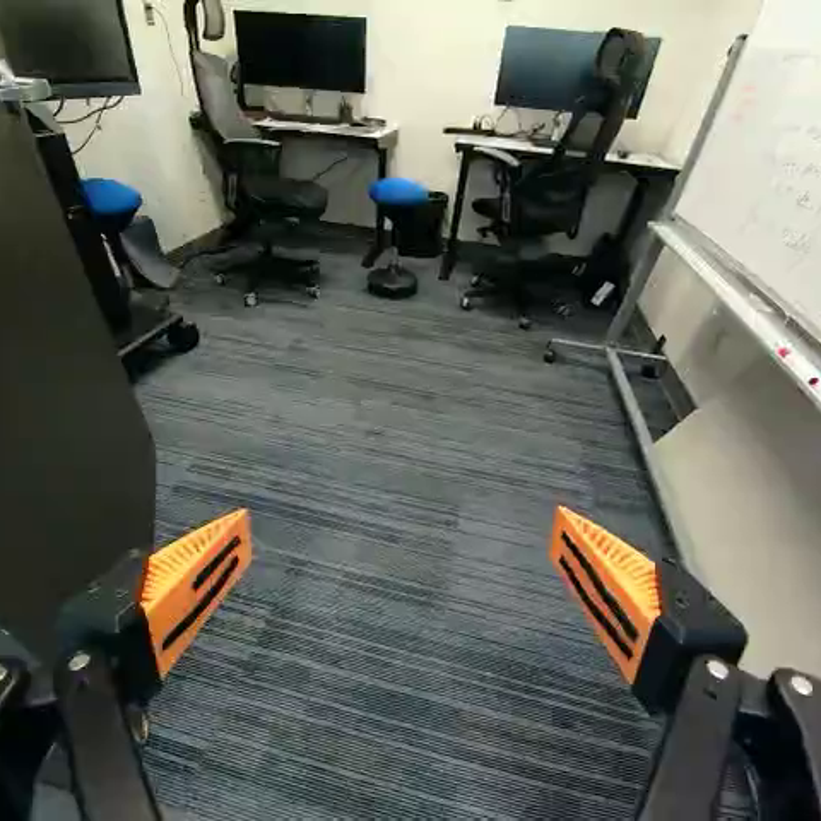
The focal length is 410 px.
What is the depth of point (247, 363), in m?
1.836
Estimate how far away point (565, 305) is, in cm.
245.8
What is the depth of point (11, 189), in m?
0.676
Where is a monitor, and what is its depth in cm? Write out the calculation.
Pixel: (312, 52)
Endpoints: (238, 47), (364, 55)
Span in the image = √((364 - 238)² + (55 - 47)²) = 126 px
Physical span ≈ 75.5 cm
Distance = focal length × physical span / span in the image = 410 × 75.5 / 126 = 245.7 cm
